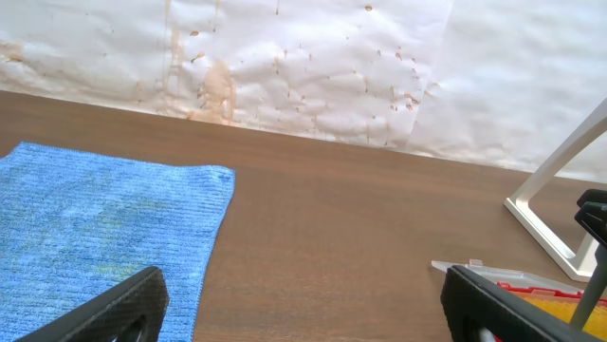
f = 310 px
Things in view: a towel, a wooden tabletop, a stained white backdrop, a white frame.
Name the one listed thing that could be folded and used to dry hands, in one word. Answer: Towel
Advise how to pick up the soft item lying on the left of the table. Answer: Pinch a corner and lift gently.
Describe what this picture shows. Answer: A brown wooden surface with a blue cloth on the left, a white frame and some red and yellow items on the right, a stained white backdrop behind, and dark gripper fingers at the bottom.
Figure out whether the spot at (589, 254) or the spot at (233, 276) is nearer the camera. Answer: The spot at (233, 276).
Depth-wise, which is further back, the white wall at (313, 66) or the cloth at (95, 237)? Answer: The white wall.
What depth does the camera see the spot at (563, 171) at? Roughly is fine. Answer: 0.68m.
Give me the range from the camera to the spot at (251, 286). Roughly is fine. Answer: 0.30m.
